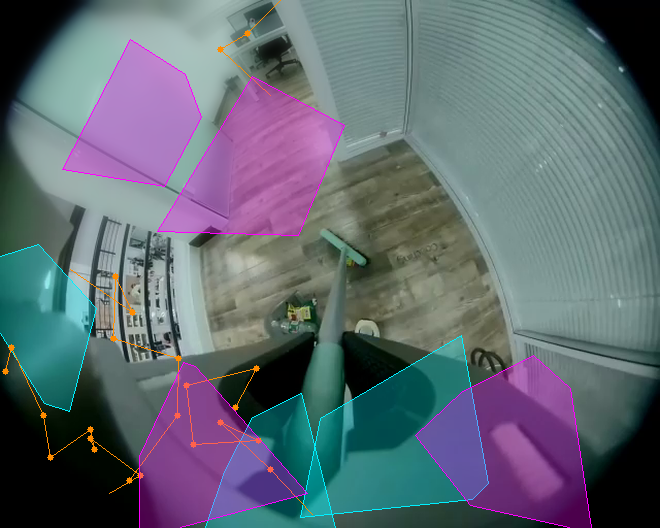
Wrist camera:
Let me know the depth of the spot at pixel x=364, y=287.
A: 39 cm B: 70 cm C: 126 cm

B: 70 cm

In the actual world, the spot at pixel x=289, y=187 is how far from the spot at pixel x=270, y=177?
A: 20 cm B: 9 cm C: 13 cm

A: 20 cm

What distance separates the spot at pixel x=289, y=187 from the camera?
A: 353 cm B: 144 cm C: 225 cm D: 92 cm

D: 92 cm

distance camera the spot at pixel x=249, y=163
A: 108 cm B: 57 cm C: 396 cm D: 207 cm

A: 108 cm

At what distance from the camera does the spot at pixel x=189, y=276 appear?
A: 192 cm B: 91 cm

B: 91 cm

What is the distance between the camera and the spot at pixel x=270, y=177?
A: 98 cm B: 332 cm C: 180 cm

A: 98 cm

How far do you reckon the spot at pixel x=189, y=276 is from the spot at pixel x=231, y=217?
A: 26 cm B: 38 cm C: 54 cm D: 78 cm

C: 54 cm

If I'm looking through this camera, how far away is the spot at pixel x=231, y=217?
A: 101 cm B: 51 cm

A: 101 cm

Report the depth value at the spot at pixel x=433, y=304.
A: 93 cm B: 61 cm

B: 61 cm

